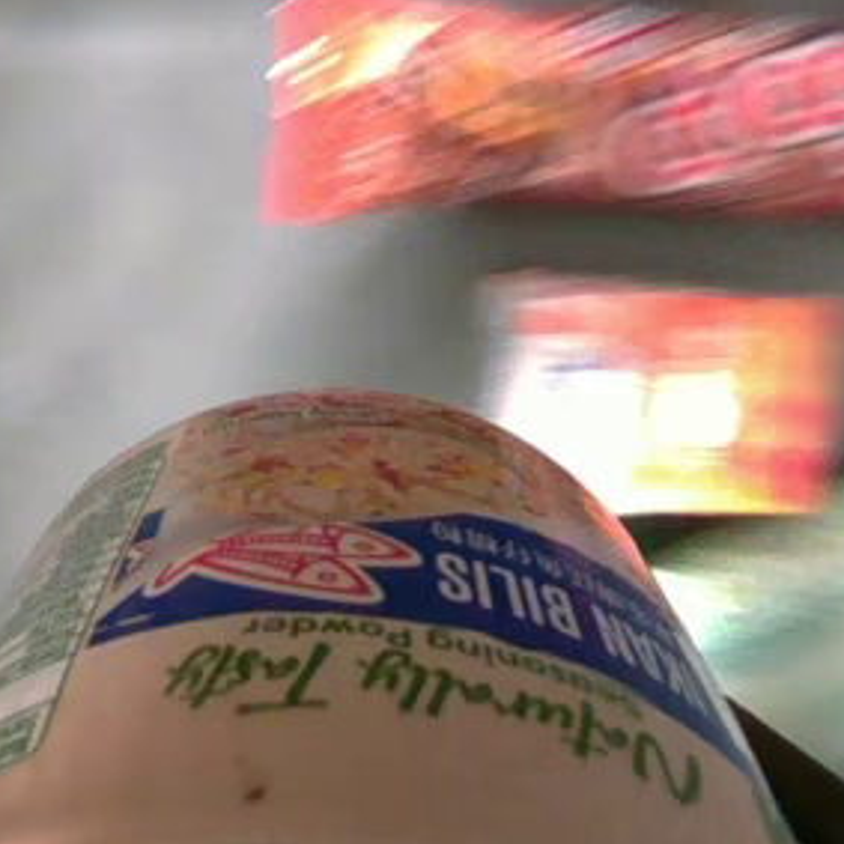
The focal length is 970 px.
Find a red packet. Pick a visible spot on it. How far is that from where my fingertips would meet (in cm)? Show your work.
Where the fingertips would meet: pixel (295, 750), depth ~ 9.5 cm
Red packet: pixel (448, 102), depth ~ 21.3 cm
Ahead = object depth - fingertip depth = 21.3 - 9.5 = 11.8 cm
Right of the fingertips ~ 3.3 cm
Down from the fingertips ~ -10.1 cm
Straight-line distance = sqrt(ahead**2 + right**2 + down**2) = sqrt(11.8**2 + 3.3**2 + (-10.1)**2) = 15.9 cm
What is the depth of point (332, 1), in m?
0.213
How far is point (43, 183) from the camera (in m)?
0.215
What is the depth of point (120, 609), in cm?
7.0
